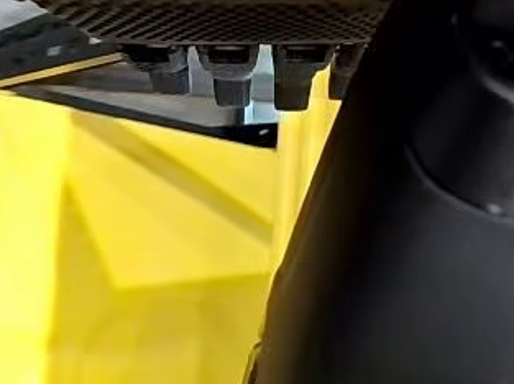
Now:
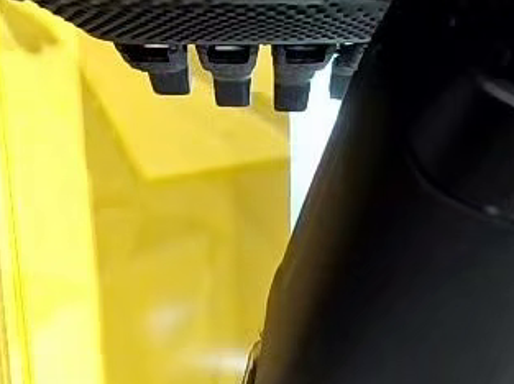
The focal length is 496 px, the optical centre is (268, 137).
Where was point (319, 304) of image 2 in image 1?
on the gripper
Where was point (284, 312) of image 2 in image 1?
on the gripper
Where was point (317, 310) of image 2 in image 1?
on the gripper
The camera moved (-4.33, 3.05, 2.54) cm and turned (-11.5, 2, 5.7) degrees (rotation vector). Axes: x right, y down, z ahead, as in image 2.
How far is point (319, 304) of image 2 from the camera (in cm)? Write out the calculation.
Same point in image 1: it moves with the camera, so can't triangulate
Depth ≈ 7.8 cm
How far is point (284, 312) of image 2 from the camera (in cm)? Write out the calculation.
Same point in image 1: it moves with the camera, so can't triangulate
Depth ≈ 8.6 cm
